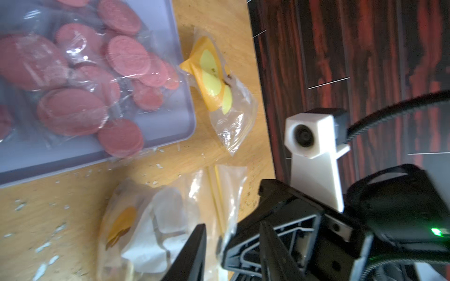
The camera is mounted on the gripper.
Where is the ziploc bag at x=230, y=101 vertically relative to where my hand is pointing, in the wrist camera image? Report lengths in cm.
1.8 centimetres up
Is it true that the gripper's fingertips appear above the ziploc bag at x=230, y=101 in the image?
no
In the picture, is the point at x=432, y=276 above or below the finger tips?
below
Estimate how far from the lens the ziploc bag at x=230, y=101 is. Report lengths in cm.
29.4 centimetres
